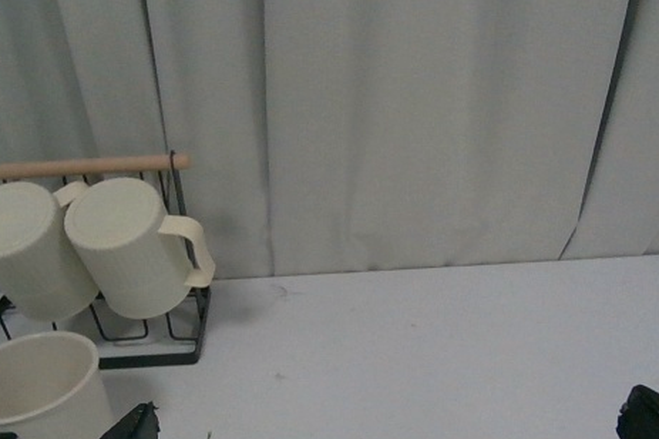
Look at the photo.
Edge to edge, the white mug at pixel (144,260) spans 0.08 meters.
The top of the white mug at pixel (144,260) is 0.17 meters above the table.
